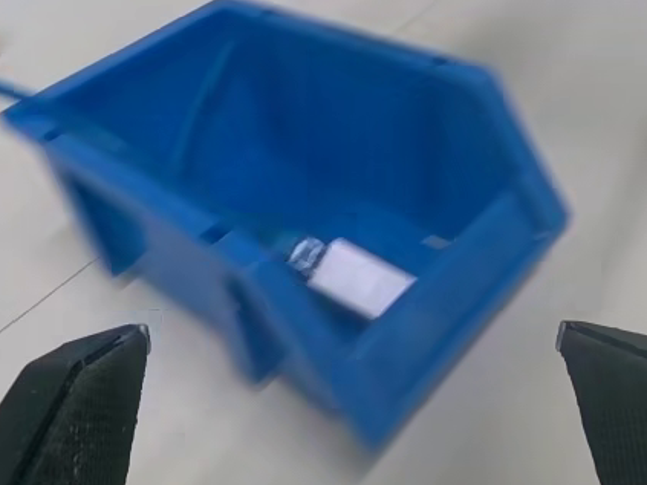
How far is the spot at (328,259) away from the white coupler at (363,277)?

0.018 metres

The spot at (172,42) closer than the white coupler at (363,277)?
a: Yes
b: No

b

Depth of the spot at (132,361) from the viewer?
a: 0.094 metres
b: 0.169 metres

a

